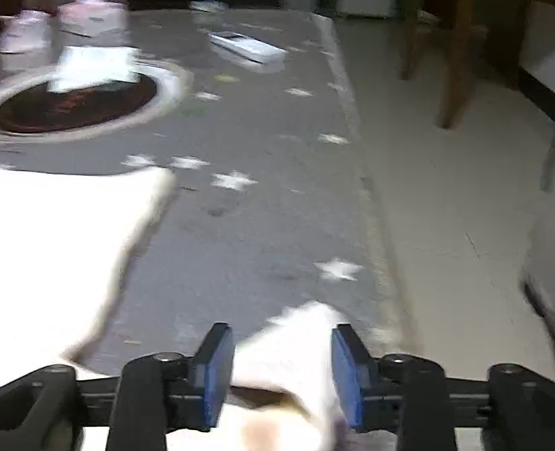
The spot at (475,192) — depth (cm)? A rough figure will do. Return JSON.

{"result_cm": 176}

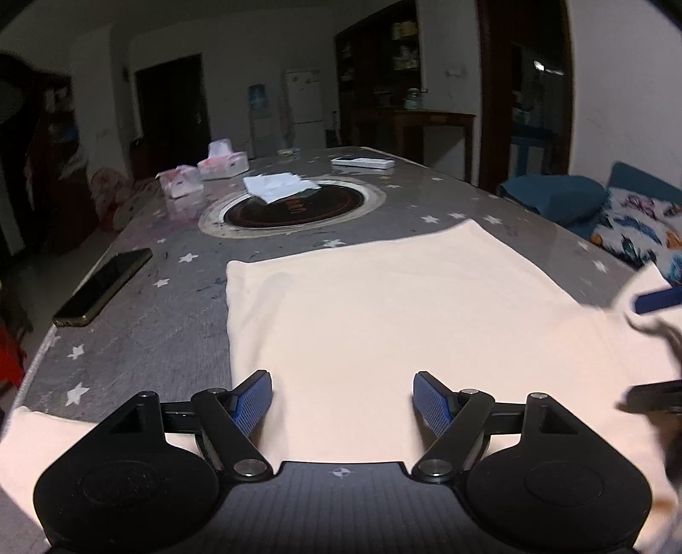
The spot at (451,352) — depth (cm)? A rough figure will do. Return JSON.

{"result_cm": 20}

